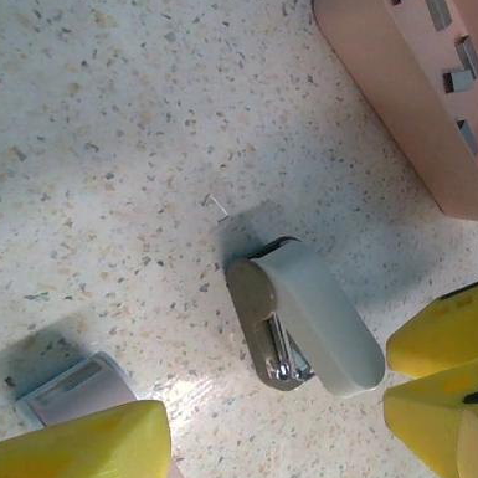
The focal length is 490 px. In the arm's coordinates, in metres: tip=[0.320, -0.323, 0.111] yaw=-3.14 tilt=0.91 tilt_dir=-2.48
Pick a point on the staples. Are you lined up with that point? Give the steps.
Staples: at (437, 6)
Spot straight below the gripper: (107, 358)
Gap right in the image ~ 0.189 m
Gap up in the image ~ 0.189 m
Image right, in the arm's axes = (cos(yaw), sin(yaw)) = (cos(-3.14), sin(-3.14)) = (-1.000, -0.002)
Image up, in the arm's axes = (-sin(yaw), cos(yaw)) = (0.002, -1.000)
Move = gap right * image right + gap up * image up = 0.189 * (-1.000, -0.002) + 0.189 * (0.002, -1.000) = (-0.189, -0.189) m
New position = tip + move = (0.320, -0.323) + (-0.189, -0.189) = (0.131, -0.512) m
Distance to move = sqrt((-0.189)**2 + (-0.189)**2) = 0.267 m
Lined up (within 0.02 m)? 0.267 >= 0.02, so no
